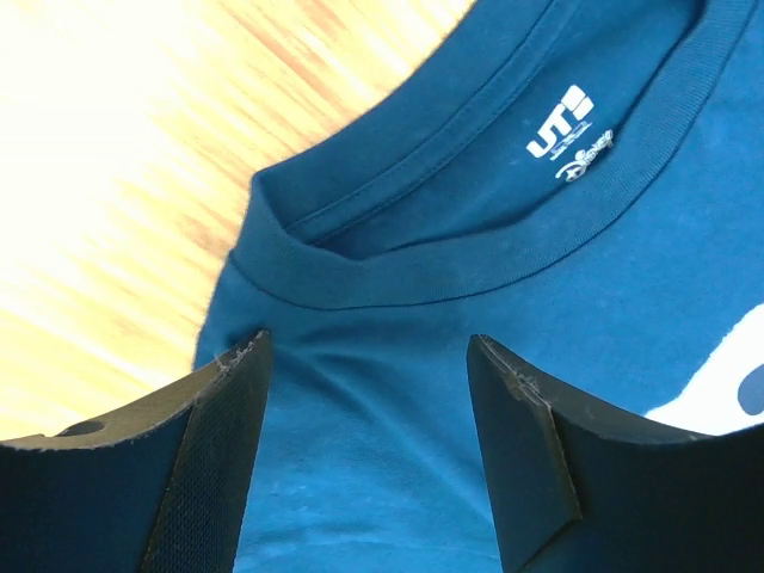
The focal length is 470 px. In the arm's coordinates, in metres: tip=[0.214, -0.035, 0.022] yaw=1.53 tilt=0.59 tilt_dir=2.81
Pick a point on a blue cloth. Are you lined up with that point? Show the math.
Blue cloth: at (601, 247)
Going straight down, the gripper lands at: (366, 333)
Error right in the picture ≈ 0.084 m
Error up in the picture ≈ 0.027 m
Picture right, in the arm's axes = (cos(yaw), sin(yaw)) = (cos(1.53), sin(1.53)) = (0.041, 0.999)
Picture up, in the arm's axes = (-sin(yaw), cos(yaw)) = (-0.999, 0.041)
Move = error right × picture right + error up × picture up = 0.084 × (0.041, 0.999) + 0.027 × (-0.999, 0.041) = (-0.024, 0.085) m
Goal = tip + move = (0.214, -0.035) + (-0.024, 0.085) = (0.190, 0.050) m
Distance to move = √((-0.024)² + 0.085²) = 0.088 m
Lined up (within 0.02 m)? 0.088 ≥ 0.02, so no
